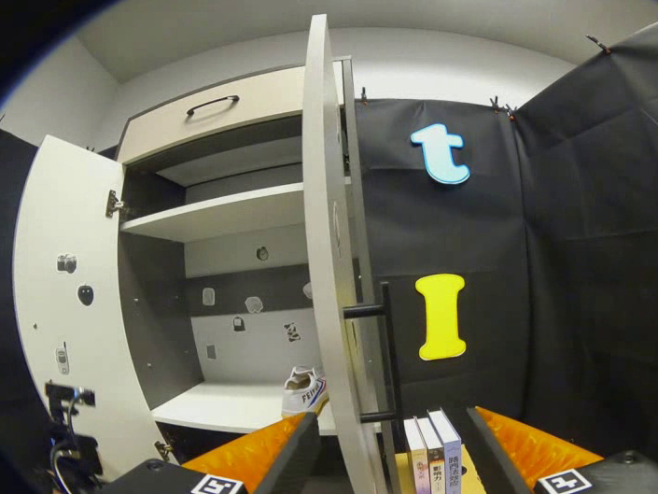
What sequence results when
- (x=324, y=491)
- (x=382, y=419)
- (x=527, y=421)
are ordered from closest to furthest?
(x=382, y=419), (x=324, y=491), (x=527, y=421)

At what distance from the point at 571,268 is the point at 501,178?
0.474 m

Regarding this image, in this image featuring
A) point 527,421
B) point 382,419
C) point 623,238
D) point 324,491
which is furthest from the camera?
point 527,421

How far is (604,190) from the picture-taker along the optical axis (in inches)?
22.17

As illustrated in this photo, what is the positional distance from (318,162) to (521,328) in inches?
42.23

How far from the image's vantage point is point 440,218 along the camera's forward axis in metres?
0.974

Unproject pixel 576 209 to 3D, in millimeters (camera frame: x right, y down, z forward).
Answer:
(750, -163, 695)

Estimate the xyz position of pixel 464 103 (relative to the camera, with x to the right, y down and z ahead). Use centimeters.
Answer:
(53.7, -73.0, 106.9)

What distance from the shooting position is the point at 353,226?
43.9 centimetres

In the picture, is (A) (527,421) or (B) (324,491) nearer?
(B) (324,491)

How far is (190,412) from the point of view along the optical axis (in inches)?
19.37

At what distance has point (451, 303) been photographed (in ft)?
3.055

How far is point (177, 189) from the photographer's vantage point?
0.763 metres

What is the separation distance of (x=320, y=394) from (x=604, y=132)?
3.479 ft

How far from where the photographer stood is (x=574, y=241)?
70.8 cm

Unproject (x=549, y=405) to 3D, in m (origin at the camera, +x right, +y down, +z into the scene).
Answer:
(0.781, 0.649, 0.724)

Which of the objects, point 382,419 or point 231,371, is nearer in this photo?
point 382,419

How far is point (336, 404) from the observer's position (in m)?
0.170

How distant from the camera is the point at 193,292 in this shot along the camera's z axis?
779 millimetres

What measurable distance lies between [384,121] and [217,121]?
740 millimetres

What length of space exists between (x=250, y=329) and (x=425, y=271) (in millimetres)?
586

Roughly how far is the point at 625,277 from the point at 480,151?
75.3cm

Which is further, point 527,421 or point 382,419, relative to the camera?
point 527,421
